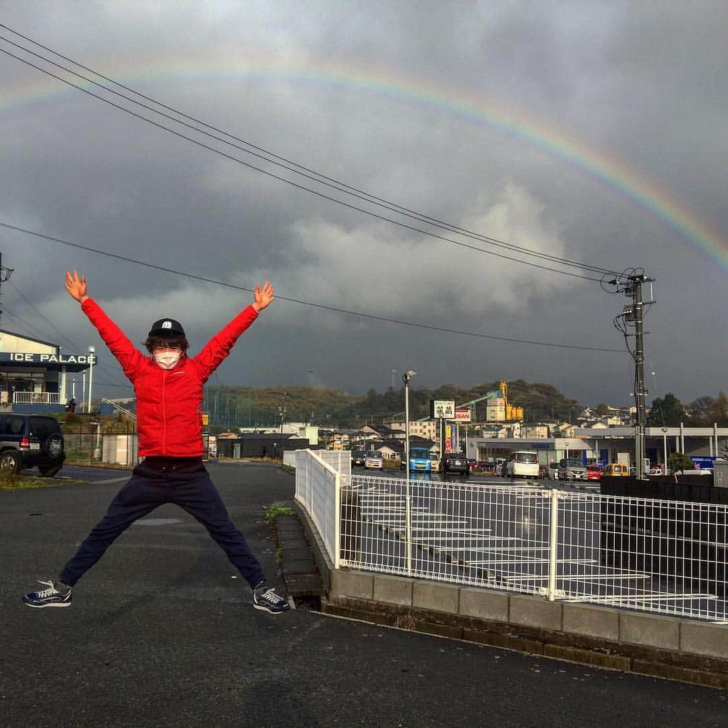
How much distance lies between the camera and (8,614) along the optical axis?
532cm

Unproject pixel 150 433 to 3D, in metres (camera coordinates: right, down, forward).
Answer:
(-1.36, 0.44, 4.51)

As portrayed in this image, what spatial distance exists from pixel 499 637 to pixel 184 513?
8.85 m

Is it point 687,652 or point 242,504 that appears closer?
point 687,652

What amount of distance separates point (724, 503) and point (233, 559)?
25.0 feet

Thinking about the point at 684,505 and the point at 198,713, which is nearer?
the point at 198,713

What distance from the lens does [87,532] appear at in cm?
985

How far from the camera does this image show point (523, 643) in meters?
5.27

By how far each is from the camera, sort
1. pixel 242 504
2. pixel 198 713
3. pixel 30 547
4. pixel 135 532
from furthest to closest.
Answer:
pixel 242 504
pixel 135 532
pixel 30 547
pixel 198 713

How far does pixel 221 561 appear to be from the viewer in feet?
26.4

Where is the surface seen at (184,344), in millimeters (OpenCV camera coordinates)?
(-1194, -132, 4691)

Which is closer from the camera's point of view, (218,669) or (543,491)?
(218,669)

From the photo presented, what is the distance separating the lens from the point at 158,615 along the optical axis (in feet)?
18.1

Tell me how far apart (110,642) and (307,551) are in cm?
371

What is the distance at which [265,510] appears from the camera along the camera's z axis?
14.1m

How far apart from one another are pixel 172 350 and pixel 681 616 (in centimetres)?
409

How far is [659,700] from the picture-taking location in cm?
434

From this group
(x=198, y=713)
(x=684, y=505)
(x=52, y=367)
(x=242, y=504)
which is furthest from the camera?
(x=52, y=367)

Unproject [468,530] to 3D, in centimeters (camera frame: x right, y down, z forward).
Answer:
(88, 139, 591)

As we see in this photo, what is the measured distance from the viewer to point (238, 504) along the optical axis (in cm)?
1554

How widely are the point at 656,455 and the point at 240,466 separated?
4849 cm

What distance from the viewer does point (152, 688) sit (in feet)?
12.9

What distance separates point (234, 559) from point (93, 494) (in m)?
13.8
